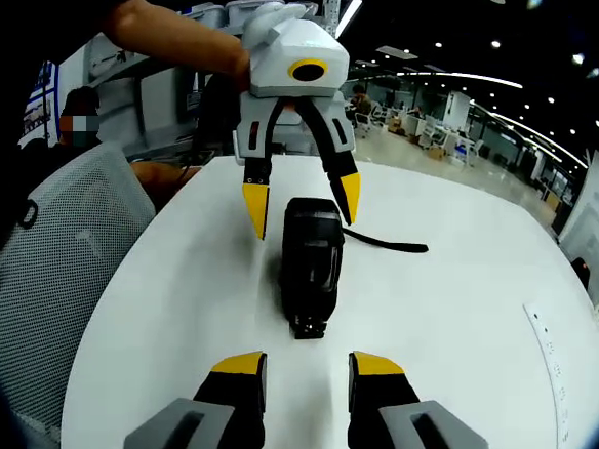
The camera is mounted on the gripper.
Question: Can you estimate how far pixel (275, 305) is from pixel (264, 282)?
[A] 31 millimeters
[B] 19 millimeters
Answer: A

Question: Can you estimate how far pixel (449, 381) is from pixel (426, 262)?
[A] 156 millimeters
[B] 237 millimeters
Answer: A

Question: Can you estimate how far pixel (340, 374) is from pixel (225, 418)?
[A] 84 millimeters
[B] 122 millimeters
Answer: B

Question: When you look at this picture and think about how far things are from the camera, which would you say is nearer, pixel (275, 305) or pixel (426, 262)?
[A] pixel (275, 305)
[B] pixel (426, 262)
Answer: A

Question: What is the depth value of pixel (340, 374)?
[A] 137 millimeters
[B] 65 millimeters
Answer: A

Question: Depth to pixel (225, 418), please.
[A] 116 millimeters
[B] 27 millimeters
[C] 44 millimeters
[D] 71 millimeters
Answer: C

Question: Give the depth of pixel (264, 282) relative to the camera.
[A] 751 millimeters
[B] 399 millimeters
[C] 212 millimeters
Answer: C

